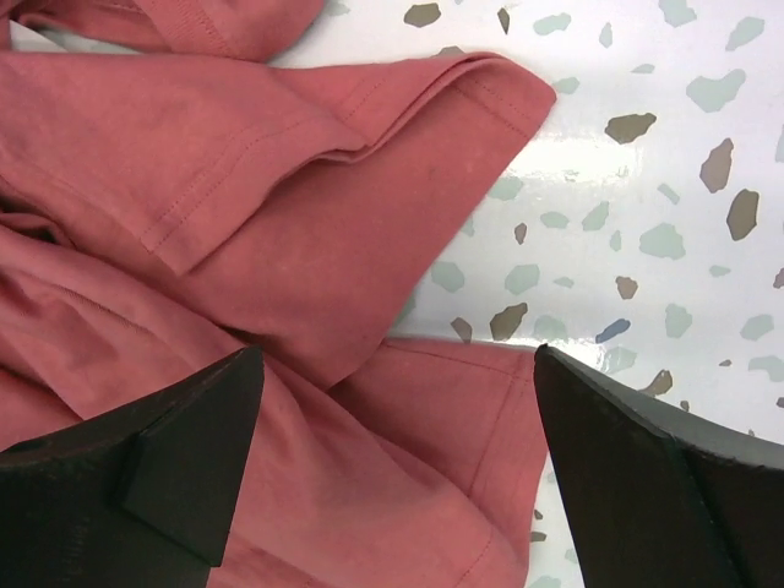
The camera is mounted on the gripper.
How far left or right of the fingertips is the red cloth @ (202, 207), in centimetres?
Estimate: 7.3 cm left.

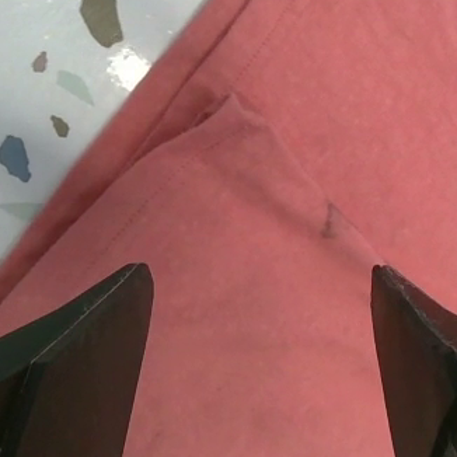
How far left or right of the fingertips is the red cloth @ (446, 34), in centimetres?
Estimate: 8.2 cm right.

